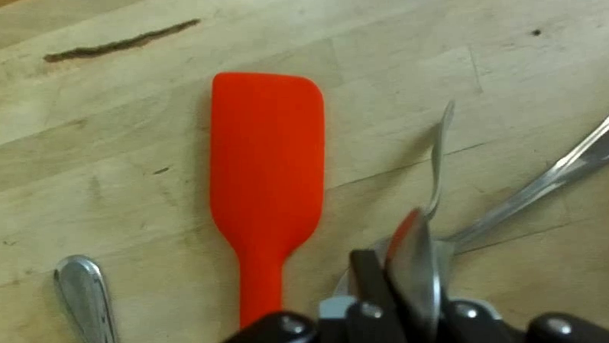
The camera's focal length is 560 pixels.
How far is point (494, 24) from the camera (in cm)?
26.1
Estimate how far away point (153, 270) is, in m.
0.284
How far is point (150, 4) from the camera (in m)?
0.279
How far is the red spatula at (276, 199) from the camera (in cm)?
27.0
